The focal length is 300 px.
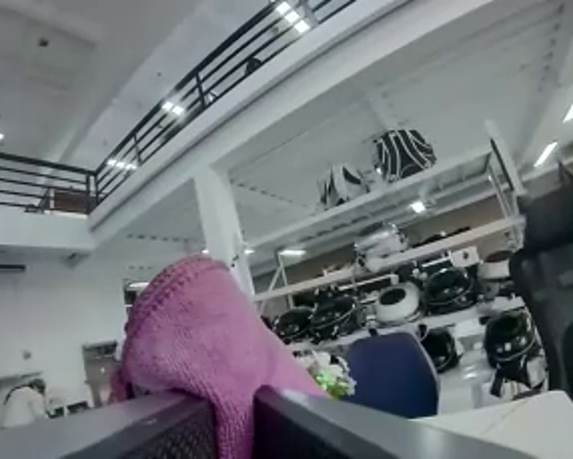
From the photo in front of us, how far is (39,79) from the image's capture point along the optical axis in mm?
4502

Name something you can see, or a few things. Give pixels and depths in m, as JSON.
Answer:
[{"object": "purple cloth", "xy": [197, 333], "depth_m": 0.097}]

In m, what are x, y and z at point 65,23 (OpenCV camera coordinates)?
(-3.684, -3.662, 3.804)

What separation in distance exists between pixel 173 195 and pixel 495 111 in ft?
12.864

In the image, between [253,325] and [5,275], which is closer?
[253,325]

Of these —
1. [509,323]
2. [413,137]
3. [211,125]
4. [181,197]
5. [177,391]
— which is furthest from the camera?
[181,197]

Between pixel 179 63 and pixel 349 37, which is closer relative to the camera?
pixel 349 37

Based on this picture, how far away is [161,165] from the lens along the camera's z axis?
9.413 ft

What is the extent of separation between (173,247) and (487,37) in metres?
5.298

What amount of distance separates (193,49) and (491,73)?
479.3 centimetres

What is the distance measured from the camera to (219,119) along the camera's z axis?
2.456 meters

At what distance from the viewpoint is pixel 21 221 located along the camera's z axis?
9.955ft

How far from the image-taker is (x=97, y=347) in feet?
13.989

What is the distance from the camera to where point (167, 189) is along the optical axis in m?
2.908

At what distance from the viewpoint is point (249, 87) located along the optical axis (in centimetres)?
228.1

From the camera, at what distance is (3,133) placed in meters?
5.154

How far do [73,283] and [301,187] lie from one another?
4.125m

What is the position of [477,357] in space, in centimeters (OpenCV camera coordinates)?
(128.6, 82.7, 178.6)
